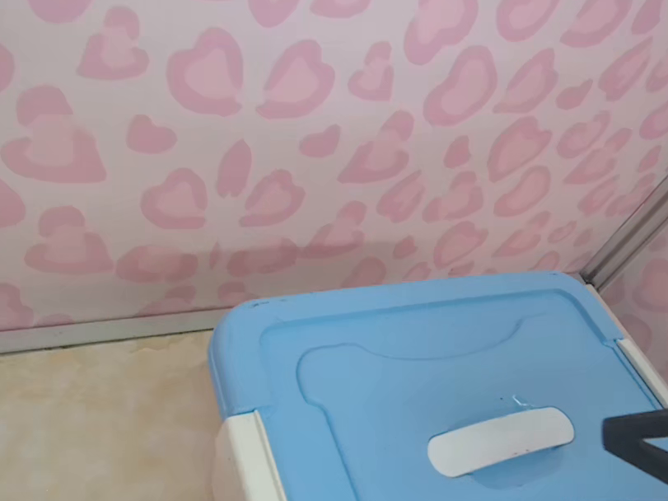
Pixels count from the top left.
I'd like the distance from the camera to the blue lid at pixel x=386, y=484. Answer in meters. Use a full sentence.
The blue lid at pixel x=386, y=484 appears at a camera distance of 0.295 m.

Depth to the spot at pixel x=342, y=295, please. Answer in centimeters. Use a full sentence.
Seen from the camera, the spot at pixel x=342, y=295 lies at a depth of 37.1 cm.

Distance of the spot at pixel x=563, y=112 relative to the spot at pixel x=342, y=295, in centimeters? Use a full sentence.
From the spot at pixel x=342, y=295 to the spot at pixel x=563, y=112 it is 34.8 cm.

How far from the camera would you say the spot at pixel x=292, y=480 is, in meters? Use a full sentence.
Looking through the camera, the spot at pixel x=292, y=480 is about 0.279 m away.

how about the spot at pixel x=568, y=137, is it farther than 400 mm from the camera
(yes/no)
Yes.

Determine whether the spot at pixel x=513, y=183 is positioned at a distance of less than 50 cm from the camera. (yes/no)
No.

